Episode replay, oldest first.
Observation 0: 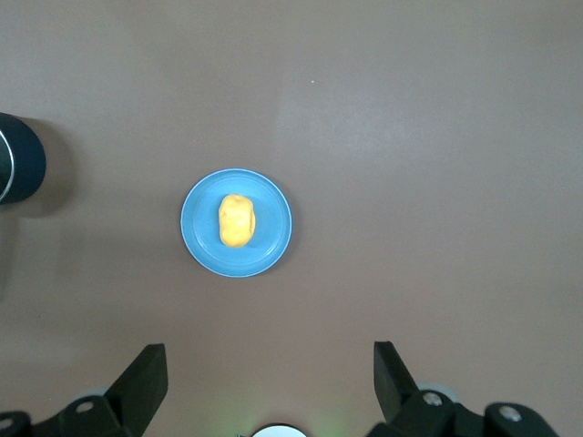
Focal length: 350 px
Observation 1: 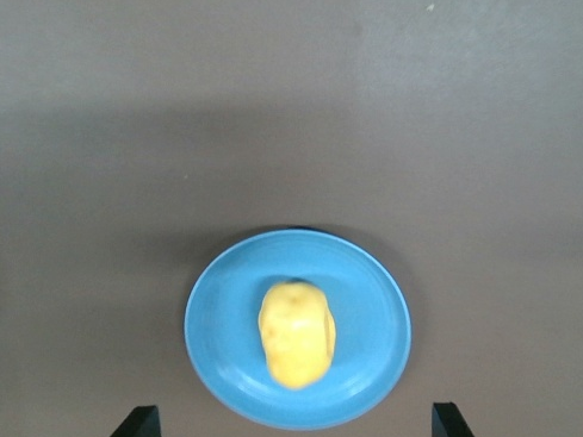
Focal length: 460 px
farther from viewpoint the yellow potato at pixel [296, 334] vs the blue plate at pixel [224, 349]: blue plate
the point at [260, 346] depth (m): 0.44
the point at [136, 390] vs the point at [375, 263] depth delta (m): 0.08
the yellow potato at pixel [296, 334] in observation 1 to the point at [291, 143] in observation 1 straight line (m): 0.16
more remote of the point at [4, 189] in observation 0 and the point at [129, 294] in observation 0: point at [129, 294] in observation 0
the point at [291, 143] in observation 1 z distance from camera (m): 0.39
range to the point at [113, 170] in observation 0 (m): 0.64
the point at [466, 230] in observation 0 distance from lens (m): 0.66
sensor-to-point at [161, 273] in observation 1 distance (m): 0.44
